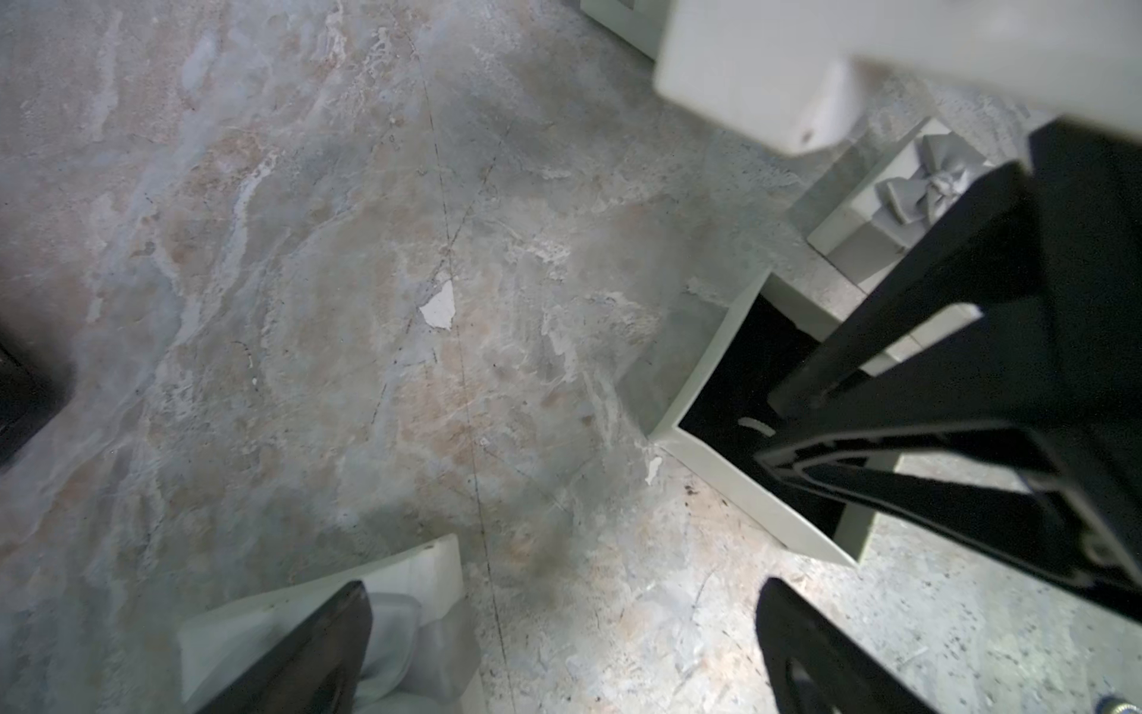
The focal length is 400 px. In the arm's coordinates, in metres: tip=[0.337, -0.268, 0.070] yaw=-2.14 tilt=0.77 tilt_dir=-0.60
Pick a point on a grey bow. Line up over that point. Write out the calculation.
Grey bow: pixel (922, 197)
Where the gripper would land: (559, 555)
Offset right in the image: about 0.156 m
Offset up in the image: about 0.135 m
Image right, in the arm's axes = (cos(yaw), sin(yaw)) = (cos(-2.14), sin(-2.14)) = (-0.539, -0.842)
Image up, in the arm's axes = (-sin(yaw), cos(yaw)) = (0.842, -0.539)
Move = offset right * image right + offset up * image up = 0.156 * (-0.539, -0.842) + 0.135 * (0.842, -0.539) = (0.030, -0.204) m
Target = tip + move = (0.337, -0.268) + (0.030, -0.204) = (0.367, -0.472) m
Distance to move = sqrt(0.030^2 + (-0.204)^2) = 0.206 m
Lined up already (within 0.02 m)? 0.206 >= 0.02, so no
